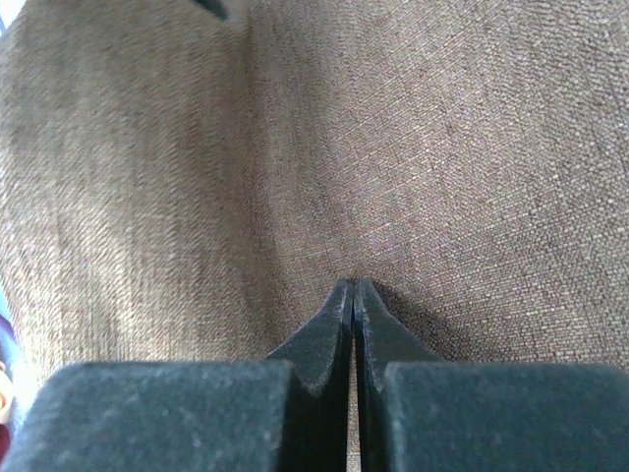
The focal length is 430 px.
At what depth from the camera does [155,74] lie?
0.467 ft

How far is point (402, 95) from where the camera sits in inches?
5.06

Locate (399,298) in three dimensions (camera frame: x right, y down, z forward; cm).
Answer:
(2.7, 2.0, 13.3)

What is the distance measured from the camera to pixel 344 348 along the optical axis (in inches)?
3.36

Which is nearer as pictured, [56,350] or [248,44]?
[56,350]

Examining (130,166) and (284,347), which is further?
(130,166)

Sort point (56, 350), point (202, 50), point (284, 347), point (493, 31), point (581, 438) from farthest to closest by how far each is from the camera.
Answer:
point (202, 50)
point (56, 350)
point (493, 31)
point (284, 347)
point (581, 438)

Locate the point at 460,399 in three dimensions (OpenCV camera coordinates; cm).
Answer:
(1.1, 1.2, 3.1)

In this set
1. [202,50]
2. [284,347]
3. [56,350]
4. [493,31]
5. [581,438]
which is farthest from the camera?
[202,50]

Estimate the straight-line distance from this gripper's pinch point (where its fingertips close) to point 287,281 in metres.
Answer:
0.029

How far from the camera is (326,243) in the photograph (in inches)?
6.03

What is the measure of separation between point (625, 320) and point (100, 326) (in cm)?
13.9

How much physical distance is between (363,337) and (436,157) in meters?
0.060

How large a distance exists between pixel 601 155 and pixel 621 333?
0.136 feet

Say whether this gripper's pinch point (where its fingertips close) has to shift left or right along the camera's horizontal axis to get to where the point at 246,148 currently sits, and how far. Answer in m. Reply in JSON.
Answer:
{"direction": "left", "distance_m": 0.039}

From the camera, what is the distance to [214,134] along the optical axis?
0.154 m

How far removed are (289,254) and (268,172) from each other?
0.033m

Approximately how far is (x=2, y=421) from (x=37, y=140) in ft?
1.941

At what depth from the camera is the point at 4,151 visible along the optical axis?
0.129 metres

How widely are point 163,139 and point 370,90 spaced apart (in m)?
0.067

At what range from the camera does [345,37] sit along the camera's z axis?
14.2cm

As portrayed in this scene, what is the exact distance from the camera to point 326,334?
0.306 feet

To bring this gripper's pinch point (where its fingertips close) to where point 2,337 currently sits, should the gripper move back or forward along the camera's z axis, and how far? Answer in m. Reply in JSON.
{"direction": "forward", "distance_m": 0.423}

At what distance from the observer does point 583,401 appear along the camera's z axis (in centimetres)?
3.0

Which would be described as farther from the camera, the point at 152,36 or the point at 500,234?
the point at 152,36

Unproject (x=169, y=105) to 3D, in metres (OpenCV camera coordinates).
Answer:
(-0.046, -0.042, 0.144)

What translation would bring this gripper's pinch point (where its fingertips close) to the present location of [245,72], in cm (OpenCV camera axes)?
(-4.0, -8.1, 2.1)
